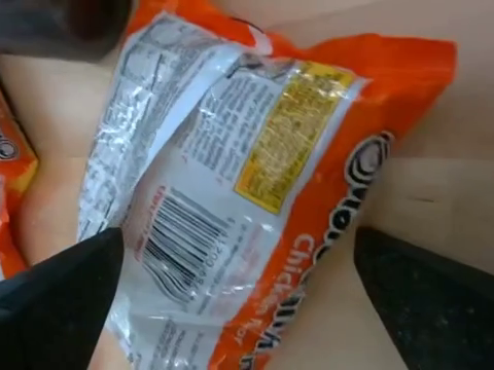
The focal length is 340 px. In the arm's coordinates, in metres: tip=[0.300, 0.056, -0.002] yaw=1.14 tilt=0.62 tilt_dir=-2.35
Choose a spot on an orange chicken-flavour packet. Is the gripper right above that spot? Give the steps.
Orange chicken-flavour packet: pixel (245, 175)
Going straight down, the gripper lands at: (248, 240)
Offset right in the picture ≈ 0.007 m
Offset up in the picture ≈ 0.023 m
Picture right, in the arm's axes = (cos(yaw), sin(yaw)) = (cos(1.14), sin(1.14)) = (0.418, 0.909)
Picture up, in the arm's axes = (-sin(yaw), cos(yaw)) = (-0.909, 0.418)
Move = offset right · picture right + offset up · picture up = 0.007 · (0.418, 0.909) + 0.023 · (-0.909, 0.418) = (-0.018, 0.016) m
Target = tip + move = (0.300, 0.056) + (-0.018, 0.016) = (0.282, 0.072) m
Length of the move = √((-0.018)² + 0.016²) = 0.024 m
Lined up (within 0.02 m)? 0.024 ≥ 0.02, so no
